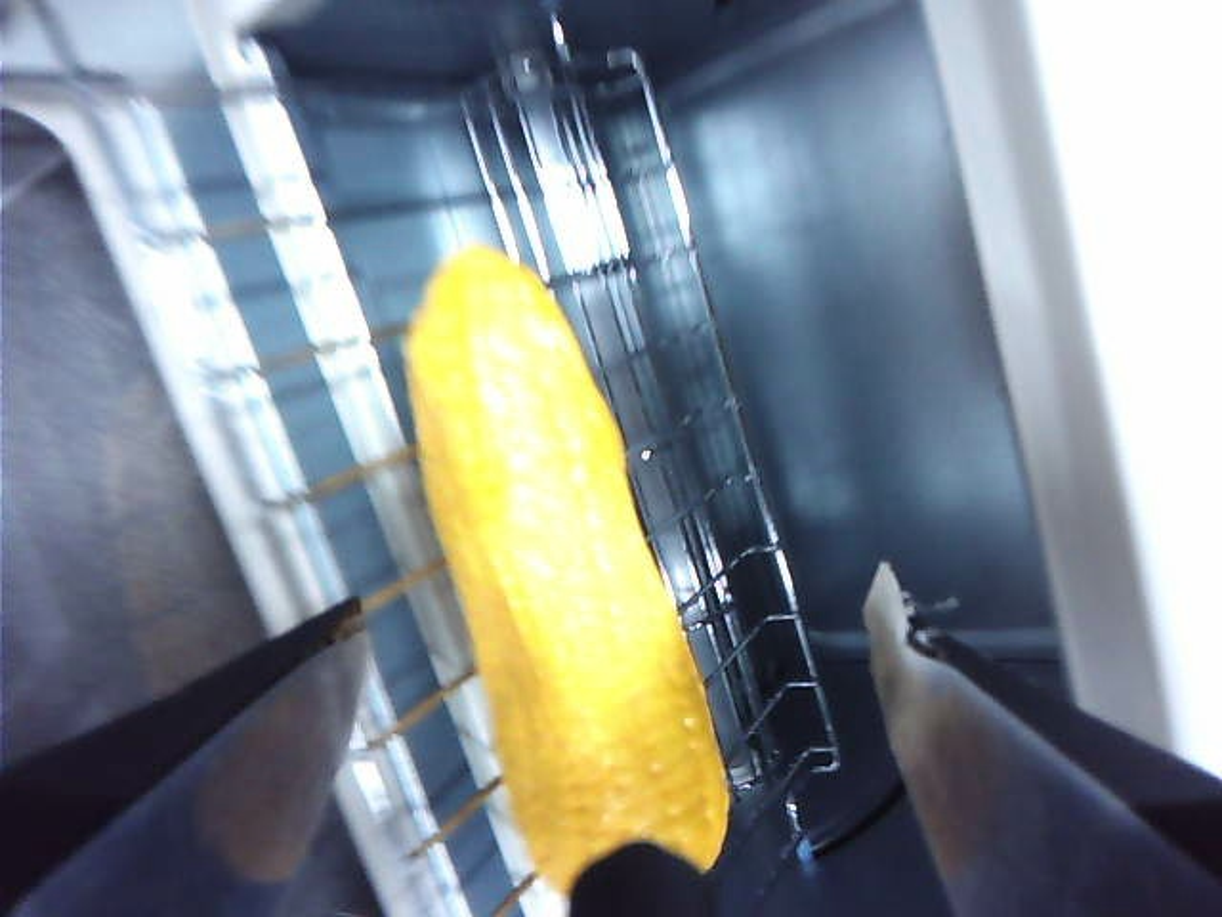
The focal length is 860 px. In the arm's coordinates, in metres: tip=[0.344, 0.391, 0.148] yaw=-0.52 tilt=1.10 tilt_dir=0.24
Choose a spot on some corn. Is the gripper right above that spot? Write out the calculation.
Corn: at (583, 658)
Where the gripper would land: (178, 648)
Offset right in the image ≈ 0.025 m
Offset up in the image ≈ -0.004 m
Image right, in the arm's axes = (cos(yaw), sin(yaw)) = (cos(-0.52), sin(-0.52)) = (0.868, -0.497)
Image up, in the arm's axes = (-sin(yaw), cos(yaw)) = (0.497, 0.868)
Move = offset right * image right + offset up * image up = 0.025 * (0.868, -0.497) + (-0.004) * (0.497, 0.868) = (0.020, -0.016) m
Target = tip + move = (0.344, 0.391) + (0.020, -0.016) = (0.364, 0.375) m
Distance to move = sqrt(0.020^2 + (-0.016)^2) = 0.026 m
Lined up (within 0.02 m)? 0.026 >= 0.02, so no
